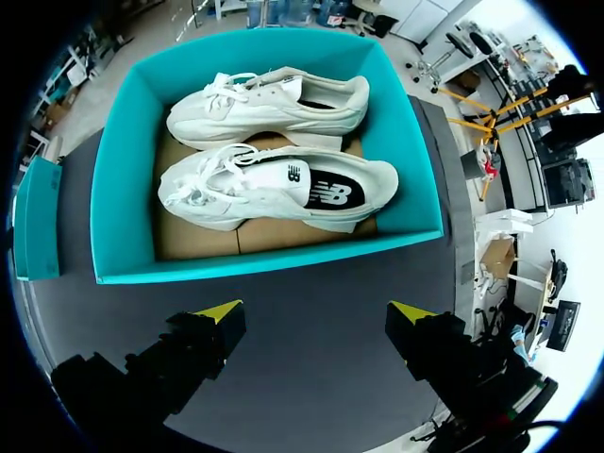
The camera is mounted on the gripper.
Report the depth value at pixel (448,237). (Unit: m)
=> 0.36 meters.
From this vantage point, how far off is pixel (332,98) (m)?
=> 0.24 meters.
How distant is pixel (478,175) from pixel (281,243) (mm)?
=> 1716 millimeters.
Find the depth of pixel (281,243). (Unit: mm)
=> 274 millimeters.
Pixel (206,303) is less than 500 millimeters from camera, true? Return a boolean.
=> True
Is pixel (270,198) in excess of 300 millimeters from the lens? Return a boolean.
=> False
